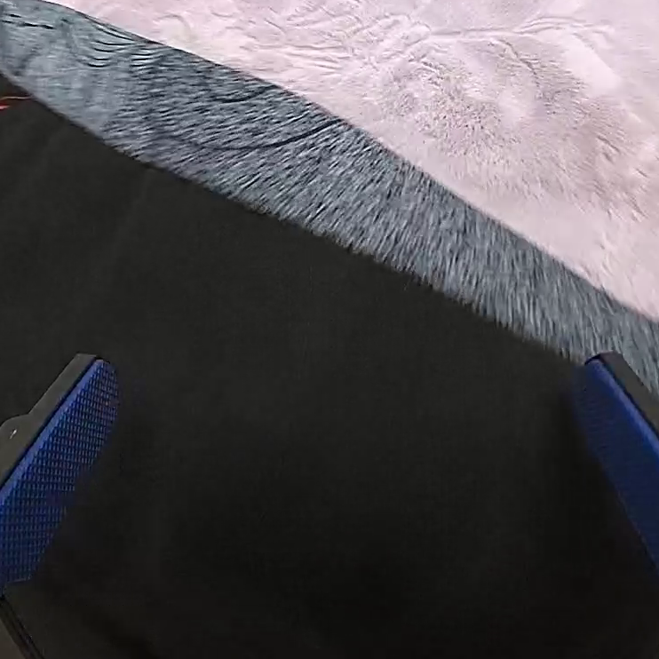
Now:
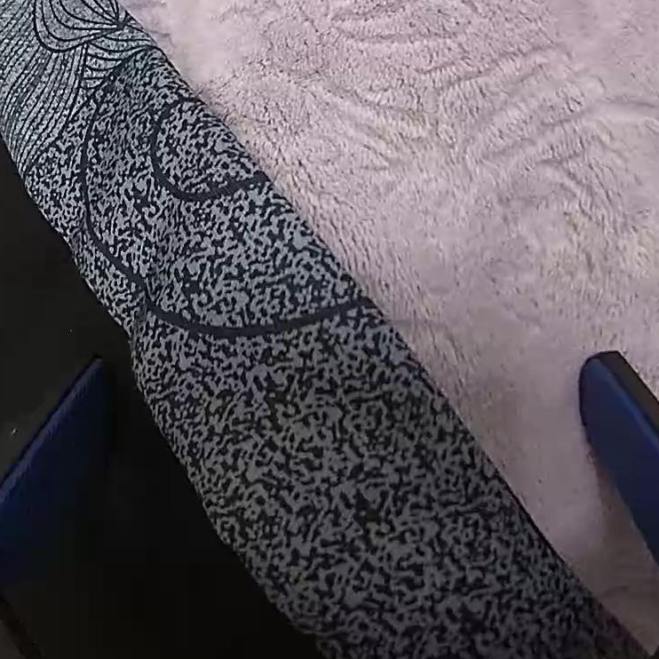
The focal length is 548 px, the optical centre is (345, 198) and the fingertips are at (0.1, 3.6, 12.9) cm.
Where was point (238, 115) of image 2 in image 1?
[250, 68]
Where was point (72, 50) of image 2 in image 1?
[116, 61]
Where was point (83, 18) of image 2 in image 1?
[117, 44]
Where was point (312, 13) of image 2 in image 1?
[273, 20]
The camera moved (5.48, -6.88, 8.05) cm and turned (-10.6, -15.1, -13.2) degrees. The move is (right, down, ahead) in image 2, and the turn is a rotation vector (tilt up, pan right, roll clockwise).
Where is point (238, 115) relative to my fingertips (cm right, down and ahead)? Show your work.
Match in image 1: (250, 68)
Lens distortion: small
Corrected for the turn = (250, 68) rotated by (10.6, 15.1, 13.2) degrees = (440, -47)
Shift in x = 440 - 238 = 202 px
Pixels from centre = 440 - 345 = 95 px
Depth = (focal length × move right - pixels from centre × move ahead) / shift = (548 × 5.48 - 95 × 8.05) / 202 = (3003.04 - 764.75) / 202 = 2238.29 / 202 = 11.1 cm
Right of the camera = (x - centre x) × depth / focal length = (238 - 345) × 11.1 / 548 = -2.2 cm
Down from the camera = (y - centre y) × depth / focal length = (115 - 198) × 11.1 / 548 = -1.7 cm
From the fingertips = (right, down, depth) - fingertips = (-2.2, -1.7, 11.1) - (0.1, 3.6, 12.9) = (-2.3, -5.3, -1.8) cm
If I closed now, would that point be between the fingertips? no
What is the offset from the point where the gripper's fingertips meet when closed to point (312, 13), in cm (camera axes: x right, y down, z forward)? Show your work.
Match in image 1: (273, 20)
Lens distortion: small
Corrected for the turn = (273, 20) rotated by (10.6, 15.1, 13.2) degrees = (477, -99)
Shift in x = 477 - 312 = 165 px
Pixels from centre = 477 - 345 = 132 px
Depth = (focal length × move right - pixels from centre × move ahead) / shift = (548 × 5.48 - 132 × 8.05) / 165 = (3003.04 - 1062.6) / 165 = 1940.44 / 165 = 11.8 cm
Right of the camera = (x - centre x) × depth / focal length = (312 - 345) × 11.8 / 548 = -0.7 cm
Down from the camera = (y - centre y) × depth / focal length = (13 - 198) × 11.8 / 548 = -4.0 cm
From the fingertips = (right, down, depth) - fingertips = (-0.7, -4.0, 11.8) - (0.1, 3.6, 12.9) = (-0.8, -7.6, -1.1) cm
If I closed now, would that point be between the fingertips? no
